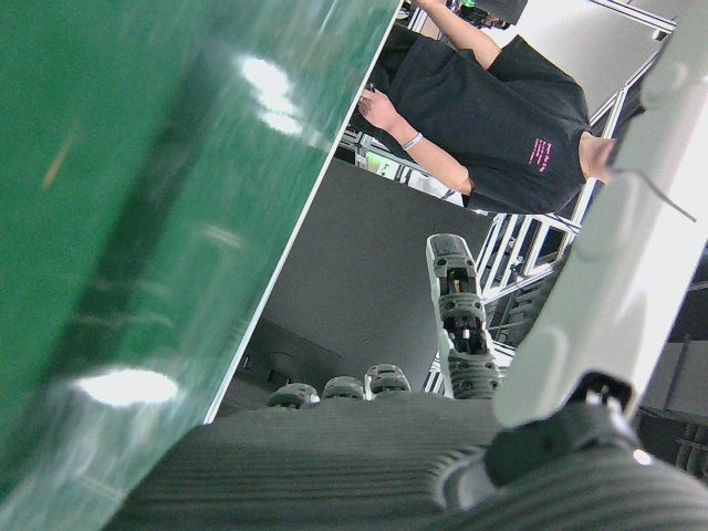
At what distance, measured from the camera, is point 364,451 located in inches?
3.11

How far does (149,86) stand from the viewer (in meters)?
0.093

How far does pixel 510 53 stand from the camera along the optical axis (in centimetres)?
161.8

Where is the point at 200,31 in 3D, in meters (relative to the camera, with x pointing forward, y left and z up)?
(0.103, 0.031, 0.048)

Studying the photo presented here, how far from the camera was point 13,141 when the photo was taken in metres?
0.068

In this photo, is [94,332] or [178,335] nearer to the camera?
[94,332]

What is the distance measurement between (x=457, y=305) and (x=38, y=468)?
0.141 m

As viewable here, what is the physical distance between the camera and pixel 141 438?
167mm

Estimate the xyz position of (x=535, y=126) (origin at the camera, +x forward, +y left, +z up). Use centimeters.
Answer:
(152.1, -53.5, 42.3)

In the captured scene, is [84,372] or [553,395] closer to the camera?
[553,395]

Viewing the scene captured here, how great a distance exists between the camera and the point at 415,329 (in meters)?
0.572

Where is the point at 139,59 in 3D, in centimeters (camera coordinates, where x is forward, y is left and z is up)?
(8.7, 3.7, 3.6)

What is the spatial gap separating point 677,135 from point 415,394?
0.062m

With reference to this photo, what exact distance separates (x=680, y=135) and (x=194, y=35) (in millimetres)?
88

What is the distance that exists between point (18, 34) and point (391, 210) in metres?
0.510

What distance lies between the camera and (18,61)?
64 millimetres

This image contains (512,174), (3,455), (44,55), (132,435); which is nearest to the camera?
(44,55)

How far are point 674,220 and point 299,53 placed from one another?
0.422 ft

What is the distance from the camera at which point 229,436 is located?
8.3 centimetres

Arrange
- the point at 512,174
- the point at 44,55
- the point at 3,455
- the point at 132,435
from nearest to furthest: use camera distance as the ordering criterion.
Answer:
the point at 44,55, the point at 3,455, the point at 132,435, the point at 512,174

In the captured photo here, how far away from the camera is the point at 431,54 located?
1.521m

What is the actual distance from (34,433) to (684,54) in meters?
0.135

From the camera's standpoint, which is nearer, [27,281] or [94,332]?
[27,281]
